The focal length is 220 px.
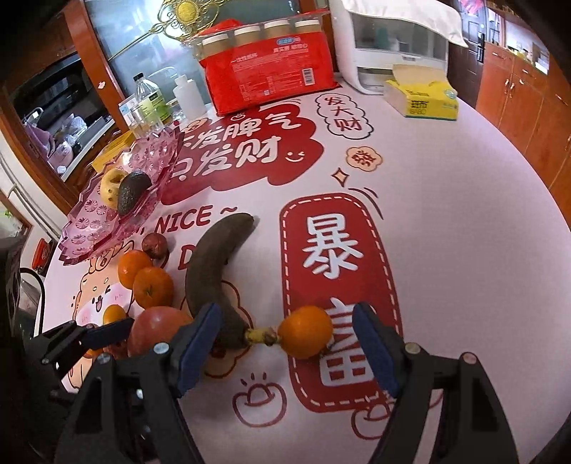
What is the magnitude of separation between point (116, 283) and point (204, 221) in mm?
155

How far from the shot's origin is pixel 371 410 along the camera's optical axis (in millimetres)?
119

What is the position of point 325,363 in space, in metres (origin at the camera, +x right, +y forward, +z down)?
(0.030, 0.147, 0.090)

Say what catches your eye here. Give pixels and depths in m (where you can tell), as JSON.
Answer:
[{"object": "blackened banana", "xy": [211, 271], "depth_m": 0.183}, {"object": "small orange", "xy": [305, 332], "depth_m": 0.131}, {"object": "white appliance", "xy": [392, 53]}]

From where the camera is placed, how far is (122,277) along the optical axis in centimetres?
18.4

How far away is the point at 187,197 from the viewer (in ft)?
0.923

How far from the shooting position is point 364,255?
18.9 centimetres

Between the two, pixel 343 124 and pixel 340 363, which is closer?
pixel 340 363

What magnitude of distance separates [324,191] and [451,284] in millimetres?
166

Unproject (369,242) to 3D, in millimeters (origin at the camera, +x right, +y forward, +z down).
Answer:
(78, 195, -3)

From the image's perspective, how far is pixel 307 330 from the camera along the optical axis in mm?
131

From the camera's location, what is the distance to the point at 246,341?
0.155 meters

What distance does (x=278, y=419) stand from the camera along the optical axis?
0.422 feet

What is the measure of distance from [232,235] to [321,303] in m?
0.103

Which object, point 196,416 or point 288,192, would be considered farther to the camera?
point 288,192

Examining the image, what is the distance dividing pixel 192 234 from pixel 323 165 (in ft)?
0.597

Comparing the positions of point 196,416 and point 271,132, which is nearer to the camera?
point 196,416

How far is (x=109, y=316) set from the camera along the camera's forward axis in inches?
6.74
